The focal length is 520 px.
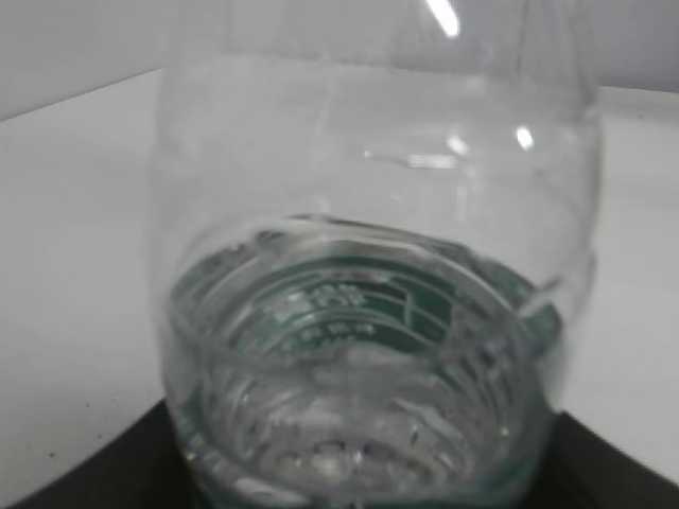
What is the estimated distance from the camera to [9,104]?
41.7 cm

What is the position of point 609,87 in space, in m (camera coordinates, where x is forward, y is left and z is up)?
(0.558, -0.286, 0.159)

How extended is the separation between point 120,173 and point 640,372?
30.3 centimetres

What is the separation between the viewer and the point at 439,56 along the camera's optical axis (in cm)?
48.4

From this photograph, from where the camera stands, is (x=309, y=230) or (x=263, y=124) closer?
(x=309, y=230)

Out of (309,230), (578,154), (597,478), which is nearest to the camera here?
(597,478)

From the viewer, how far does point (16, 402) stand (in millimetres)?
174

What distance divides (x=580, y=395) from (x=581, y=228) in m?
0.136

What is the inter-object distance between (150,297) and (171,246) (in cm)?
4.0

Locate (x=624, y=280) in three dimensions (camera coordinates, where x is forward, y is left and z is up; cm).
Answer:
(24.5, -13.2, -2.0)

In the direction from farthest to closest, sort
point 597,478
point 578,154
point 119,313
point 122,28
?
point 122,28, point 578,154, point 119,313, point 597,478

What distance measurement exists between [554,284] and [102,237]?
0.223 meters

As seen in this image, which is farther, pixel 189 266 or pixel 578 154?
pixel 578 154

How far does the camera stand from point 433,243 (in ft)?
0.878

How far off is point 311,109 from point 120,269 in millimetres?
224

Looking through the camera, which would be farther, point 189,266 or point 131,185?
point 131,185

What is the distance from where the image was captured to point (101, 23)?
484mm

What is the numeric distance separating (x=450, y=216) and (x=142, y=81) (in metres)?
0.368

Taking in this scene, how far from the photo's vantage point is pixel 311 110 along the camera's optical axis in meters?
0.416

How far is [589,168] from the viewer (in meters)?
0.363

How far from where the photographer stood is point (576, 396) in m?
0.183

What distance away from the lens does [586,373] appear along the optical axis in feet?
0.631

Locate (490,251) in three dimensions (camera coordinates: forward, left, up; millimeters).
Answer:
(273, -79, -8)
